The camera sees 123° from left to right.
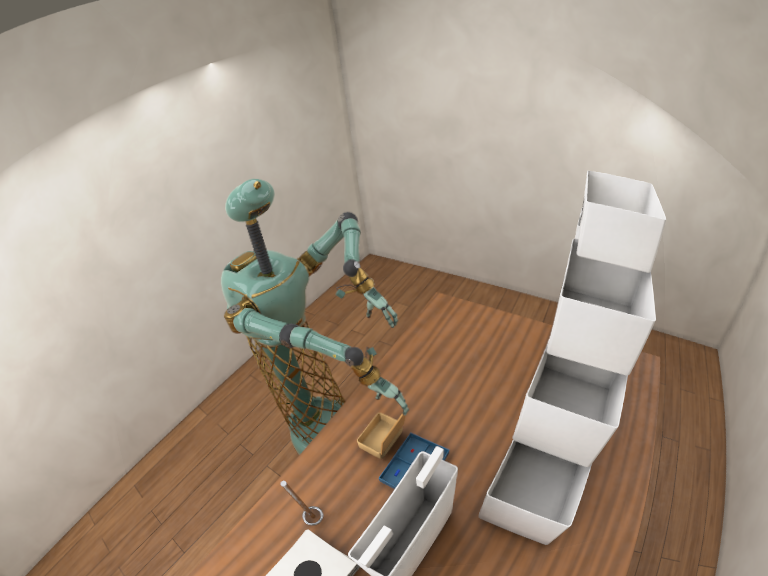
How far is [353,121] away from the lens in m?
2.821

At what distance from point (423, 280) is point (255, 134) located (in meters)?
1.852

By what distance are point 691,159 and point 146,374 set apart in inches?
143.52

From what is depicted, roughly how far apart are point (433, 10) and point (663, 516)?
3.383m

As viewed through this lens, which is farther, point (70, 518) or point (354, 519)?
point (70, 518)

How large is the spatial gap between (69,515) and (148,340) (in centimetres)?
142.6

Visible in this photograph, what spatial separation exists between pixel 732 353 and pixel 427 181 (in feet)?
9.106

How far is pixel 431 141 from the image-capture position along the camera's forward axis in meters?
2.553

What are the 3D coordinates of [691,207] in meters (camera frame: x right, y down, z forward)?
(1.992, -0.522, 1.672)

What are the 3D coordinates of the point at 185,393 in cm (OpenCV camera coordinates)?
(-137.0, 72.8, 213.5)

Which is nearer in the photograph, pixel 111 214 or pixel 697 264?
pixel 111 214

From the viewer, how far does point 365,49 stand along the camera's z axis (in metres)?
2.351

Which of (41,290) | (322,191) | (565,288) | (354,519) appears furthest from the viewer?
(322,191)

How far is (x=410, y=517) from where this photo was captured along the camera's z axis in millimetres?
899

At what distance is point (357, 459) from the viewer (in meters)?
1.112

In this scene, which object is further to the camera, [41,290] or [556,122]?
[556,122]

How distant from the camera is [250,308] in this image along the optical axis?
1.138 meters

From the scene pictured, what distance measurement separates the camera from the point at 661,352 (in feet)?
6.837

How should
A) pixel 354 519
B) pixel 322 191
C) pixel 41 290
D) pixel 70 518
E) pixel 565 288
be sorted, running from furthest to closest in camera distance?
pixel 322 191 > pixel 70 518 > pixel 41 290 > pixel 565 288 > pixel 354 519

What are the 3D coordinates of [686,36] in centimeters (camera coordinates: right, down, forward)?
(171.4, -142.5, 113.5)

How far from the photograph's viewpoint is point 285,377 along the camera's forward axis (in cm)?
141.5

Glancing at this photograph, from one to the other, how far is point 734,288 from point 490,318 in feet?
6.641

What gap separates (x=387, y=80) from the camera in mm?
2429
